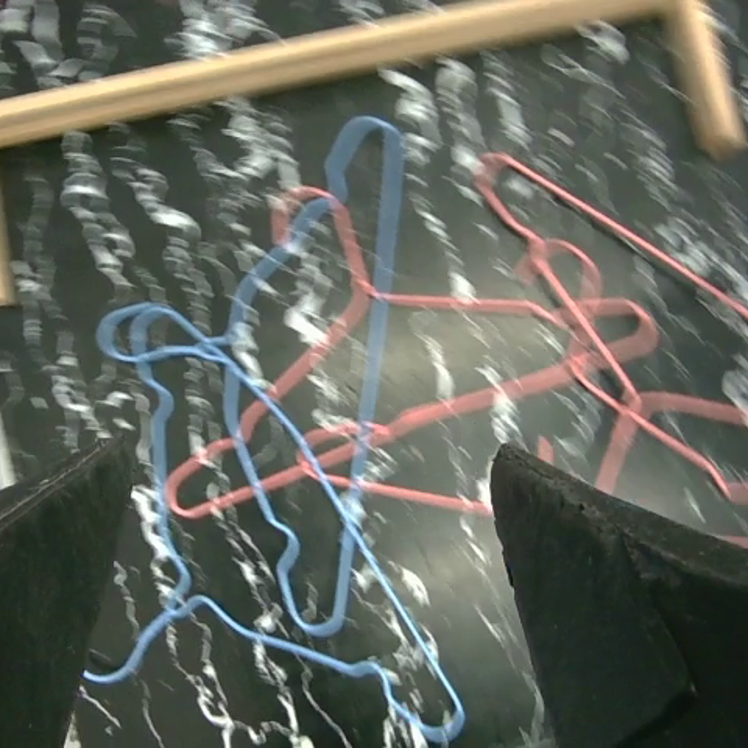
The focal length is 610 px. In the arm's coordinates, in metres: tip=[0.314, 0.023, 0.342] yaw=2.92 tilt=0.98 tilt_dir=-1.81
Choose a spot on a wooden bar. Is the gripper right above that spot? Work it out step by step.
Wooden bar: pixel (337, 53)
Spot straight below the gripper: (303, 449)
Gap right in the picture: about 0.025 m
Gap up in the picture: about 0.306 m
Picture right, in the arm's axes = (cos(yaw), sin(yaw)) = (cos(2.92), sin(2.92)) = (-0.976, 0.220)
Picture up, in the arm's axes = (-sin(yaw), cos(yaw)) = (-0.220, -0.976)
Move = gap right * picture right + gap up * picture up = 0.025 * (-0.976, 0.220) + 0.306 * (-0.220, -0.976) = (-0.092, -0.293) m
Goal = tip + move = (0.314, 0.023) + (-0.092, -0.293) = (0.222, -0.270) m
Distance to move = sqrt((-0.092)^2 + (-0.293)^2) = 0.307 m
Lined up (within 0.02 m)? 0.307 >= 0.02, so no
